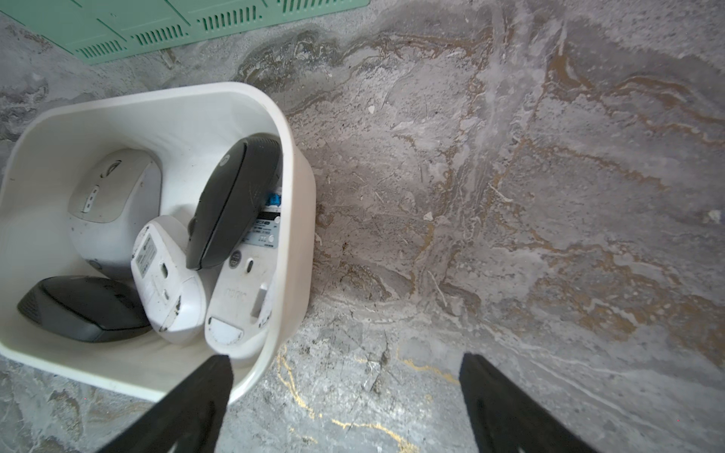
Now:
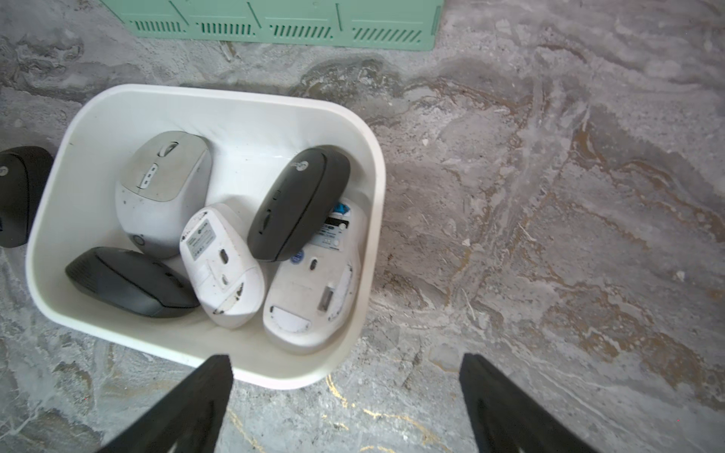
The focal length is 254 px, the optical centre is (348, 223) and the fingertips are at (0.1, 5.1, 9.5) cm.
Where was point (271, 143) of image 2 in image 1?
[209, 143]
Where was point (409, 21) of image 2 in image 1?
out of view
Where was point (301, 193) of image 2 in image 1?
[221, 190]
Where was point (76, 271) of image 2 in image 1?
[26, 306]
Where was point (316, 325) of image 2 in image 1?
[248, 334]
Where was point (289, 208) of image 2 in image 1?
[210, 208]
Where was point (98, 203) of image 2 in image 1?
[53, 234]
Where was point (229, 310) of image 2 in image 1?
[170, 326]
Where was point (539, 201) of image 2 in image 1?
[511, 153]
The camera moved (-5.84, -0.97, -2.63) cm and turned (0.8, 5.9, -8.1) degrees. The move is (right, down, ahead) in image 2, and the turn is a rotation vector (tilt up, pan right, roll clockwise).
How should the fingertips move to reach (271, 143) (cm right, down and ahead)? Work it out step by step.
Match in image 1: (209, 143)
Lens distortion: small
With the camera's turn undone = (209, 143) rotated by (-0.8, -5.9, 8.1) degrees = (187, 120)
Shift in x = 187 - 271 = -84 px
Pixels from centre = 187 - 348 = -161 px
Depth = (focal length · move right - pixels from centre · move ahead) / shift = (254 · (-5.84) - (-161) · (-2.63)) / (-84) = (-1483.36 - 423.43) / (-84) = -1906.79 / (-84) = 22.7 cm
Right of the camera ≈ -6.8 cm
Down from the camera ≈ -6.6 cm
Offset = (right, down, depth) - fingertips = (-6.8, -6.6, 22.7) - (0.1, 5.1, 9.5) = (-6.9, -11.7, 13.2) cm
Between the fingers? no
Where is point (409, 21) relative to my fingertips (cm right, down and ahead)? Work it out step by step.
Match in image 1: out of view, so can't triangulate
Estimated depth ≈ 20.9 cm
Right of the camera ≈ 5.1 cm
Down from the camera ≈ -15.5 cm
Offset = (right, down, depth) - fingertips = (5.1, -15.5, 20.9) - (0.1, 5.1, 9.5) = (5.0, -20.6, 11.4) cm
Between the fingers? no
